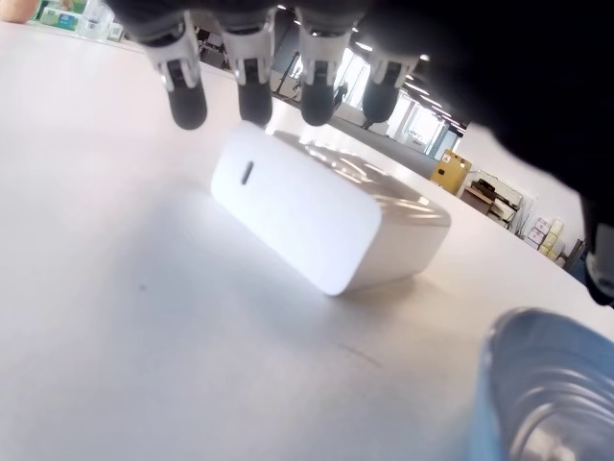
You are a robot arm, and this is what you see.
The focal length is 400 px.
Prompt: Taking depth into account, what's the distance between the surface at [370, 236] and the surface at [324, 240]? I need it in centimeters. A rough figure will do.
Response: ~2cm

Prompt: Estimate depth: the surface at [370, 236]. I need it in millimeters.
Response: ~112mm

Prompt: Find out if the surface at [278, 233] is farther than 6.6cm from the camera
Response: Yes

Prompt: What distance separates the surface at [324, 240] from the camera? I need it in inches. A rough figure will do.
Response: ~5in

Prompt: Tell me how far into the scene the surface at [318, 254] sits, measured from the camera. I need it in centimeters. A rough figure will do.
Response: ~13cm

